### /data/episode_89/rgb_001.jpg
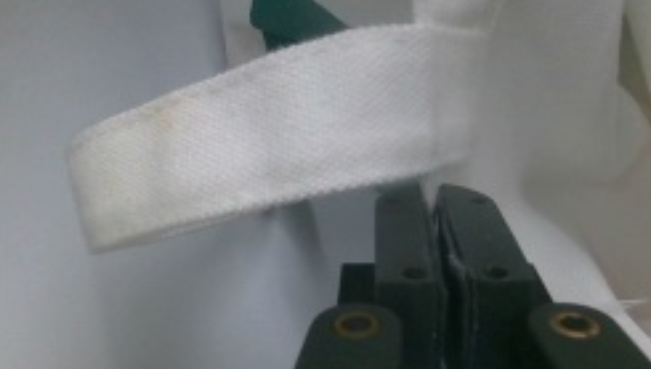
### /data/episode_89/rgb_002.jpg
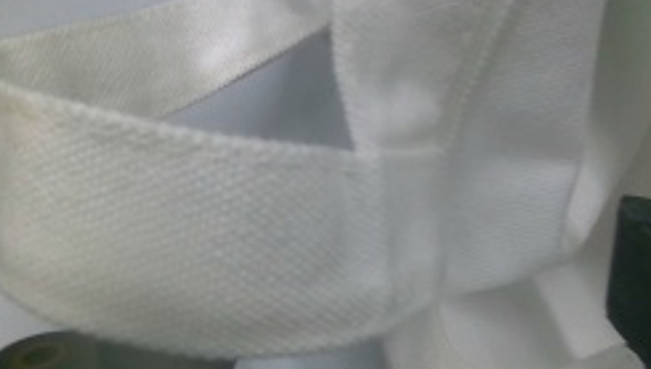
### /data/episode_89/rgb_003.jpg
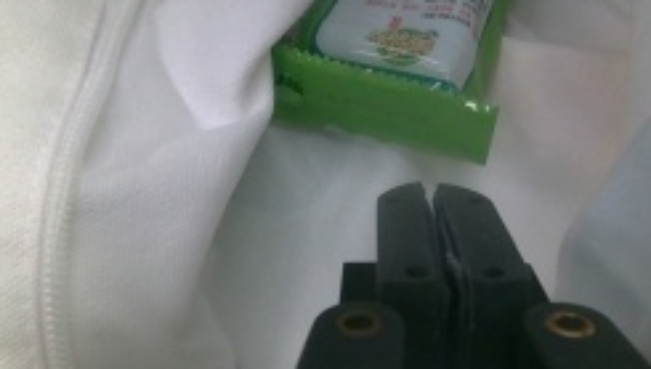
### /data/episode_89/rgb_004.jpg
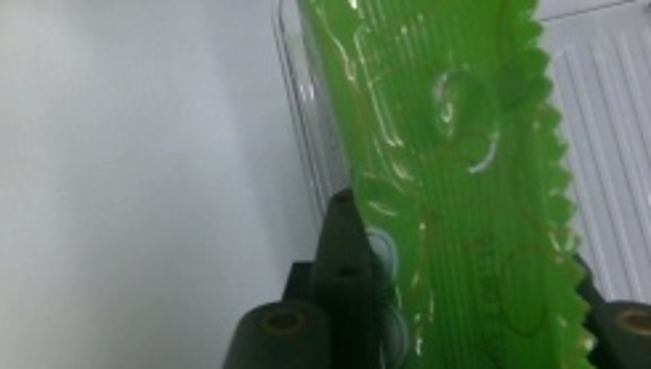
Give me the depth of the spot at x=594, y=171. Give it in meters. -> 0.204 metres
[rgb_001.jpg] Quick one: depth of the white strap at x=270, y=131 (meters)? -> 0.085 metres
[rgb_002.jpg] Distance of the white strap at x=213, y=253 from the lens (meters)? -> 0.069 metres
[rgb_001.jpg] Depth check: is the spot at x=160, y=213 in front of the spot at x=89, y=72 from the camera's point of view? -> Yep
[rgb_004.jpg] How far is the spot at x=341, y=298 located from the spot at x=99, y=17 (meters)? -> 0.187 metres
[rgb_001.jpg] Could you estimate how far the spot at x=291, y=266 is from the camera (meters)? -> 0.221 metres
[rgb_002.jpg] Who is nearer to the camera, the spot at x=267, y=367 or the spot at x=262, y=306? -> The spot at x=262, y=306
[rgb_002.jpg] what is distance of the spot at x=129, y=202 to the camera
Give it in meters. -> 0.067 metres
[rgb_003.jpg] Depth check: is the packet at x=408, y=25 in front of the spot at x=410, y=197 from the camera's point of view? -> Nope
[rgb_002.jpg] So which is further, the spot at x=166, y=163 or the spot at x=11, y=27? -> The spot at x=11, y=27
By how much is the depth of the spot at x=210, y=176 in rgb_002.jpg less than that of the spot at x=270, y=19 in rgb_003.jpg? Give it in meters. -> 0.104 metres
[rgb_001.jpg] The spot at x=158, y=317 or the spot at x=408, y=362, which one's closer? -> The spot at x=408, y=362
